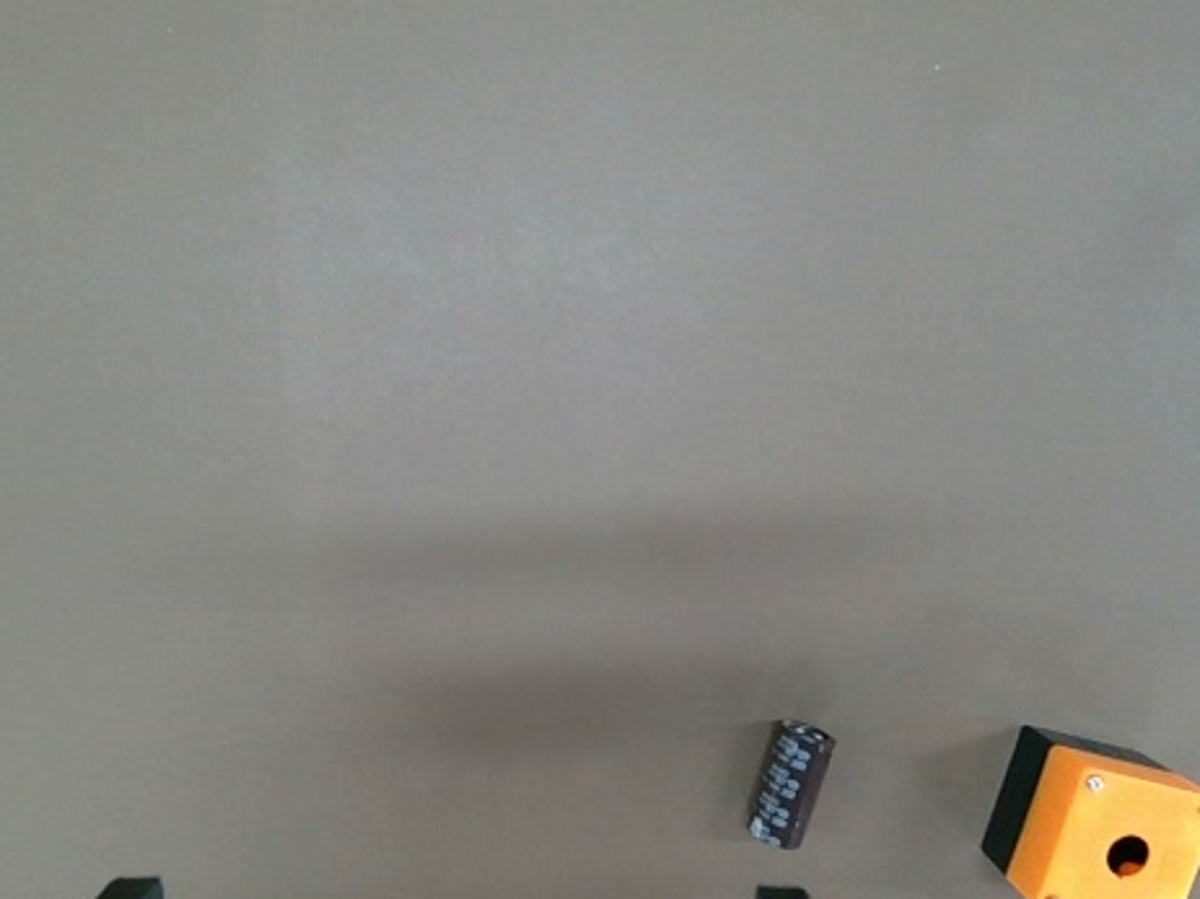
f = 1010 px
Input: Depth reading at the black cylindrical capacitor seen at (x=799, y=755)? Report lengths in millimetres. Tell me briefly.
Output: In camera coordinates, the black cylindrical capacitor seen at (x=799, y=755) has a depth of 517 millimeters.
